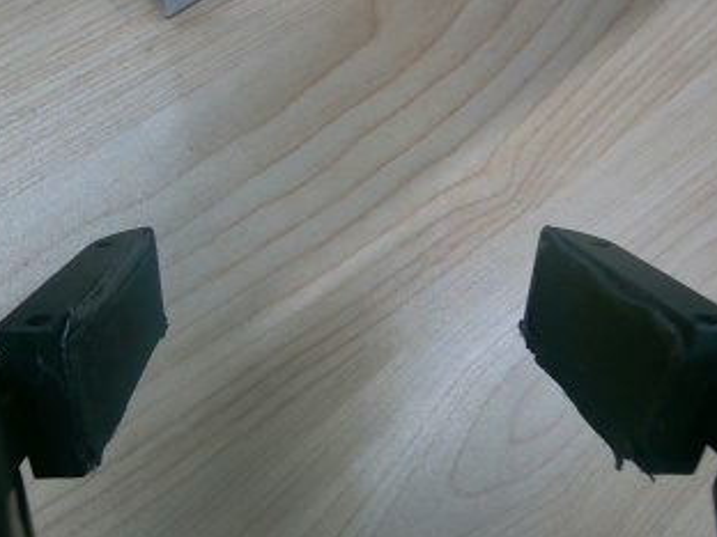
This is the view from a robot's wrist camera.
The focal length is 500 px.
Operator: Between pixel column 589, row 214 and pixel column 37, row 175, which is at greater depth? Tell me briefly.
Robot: Farther: pixel column 589, row 214
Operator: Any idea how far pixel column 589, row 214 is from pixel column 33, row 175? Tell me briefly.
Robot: roughly 16.1 centimeters
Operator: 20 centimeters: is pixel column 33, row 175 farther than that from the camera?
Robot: No.
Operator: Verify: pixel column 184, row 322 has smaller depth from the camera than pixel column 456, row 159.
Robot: Yes.
